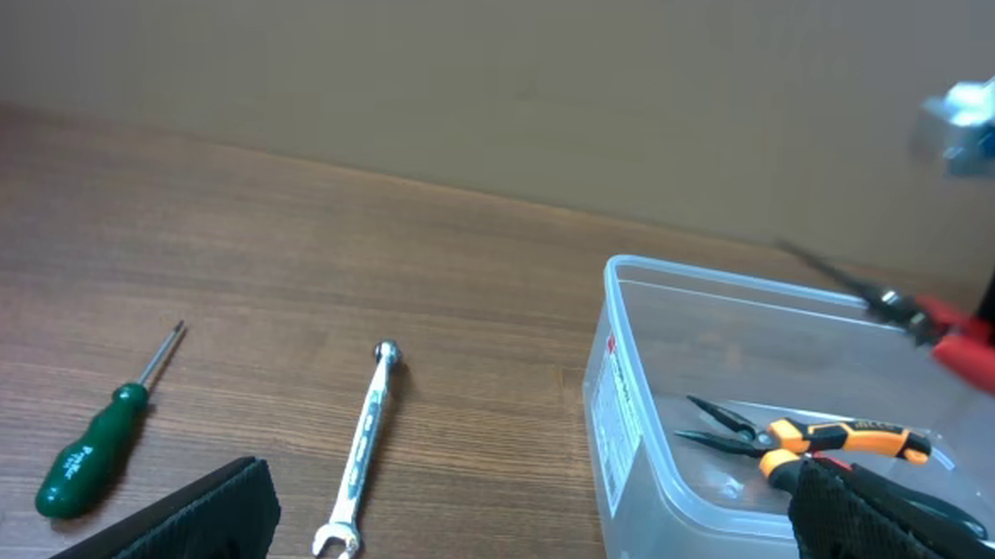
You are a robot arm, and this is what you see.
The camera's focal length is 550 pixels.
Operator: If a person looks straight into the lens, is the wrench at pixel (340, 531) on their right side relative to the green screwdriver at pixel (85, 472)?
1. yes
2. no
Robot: 2. no
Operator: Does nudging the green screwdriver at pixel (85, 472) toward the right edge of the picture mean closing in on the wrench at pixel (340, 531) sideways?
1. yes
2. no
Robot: 1. yes
